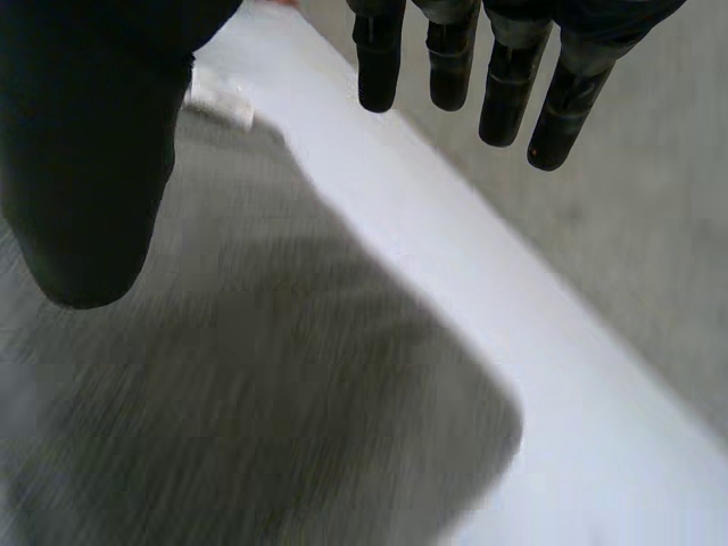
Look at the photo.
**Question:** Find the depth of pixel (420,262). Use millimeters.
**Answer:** About 369 mm.

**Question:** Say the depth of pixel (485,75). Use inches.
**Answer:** About 25.2 in.

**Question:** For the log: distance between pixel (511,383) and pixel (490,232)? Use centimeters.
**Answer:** About 27.5 cm.

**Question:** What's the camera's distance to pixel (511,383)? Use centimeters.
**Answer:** About 31.9 cm.

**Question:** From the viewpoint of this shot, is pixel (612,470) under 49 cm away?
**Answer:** Yes.

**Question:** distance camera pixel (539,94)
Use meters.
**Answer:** About 0.601 m.

